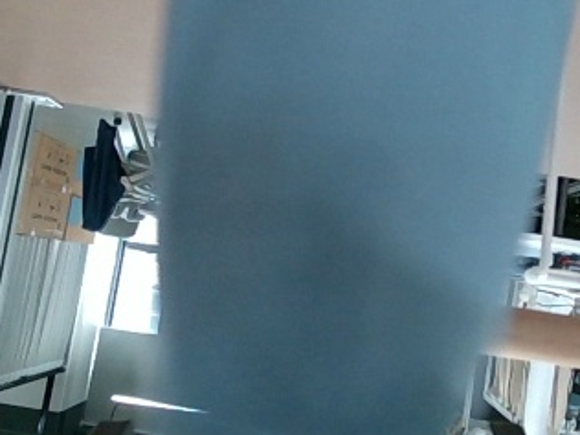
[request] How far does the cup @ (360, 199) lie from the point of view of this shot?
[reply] I'd say 130 millimeters.
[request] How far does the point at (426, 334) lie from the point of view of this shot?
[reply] I'd say 139 millimeters.
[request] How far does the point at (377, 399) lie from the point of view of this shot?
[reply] I'd say 142 millimeters.
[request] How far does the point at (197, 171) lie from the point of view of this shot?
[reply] I'd say 134 millimeters.
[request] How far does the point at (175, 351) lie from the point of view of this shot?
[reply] I'd say 143 millimeters.
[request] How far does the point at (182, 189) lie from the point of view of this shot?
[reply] I'd say 136 millimeters.
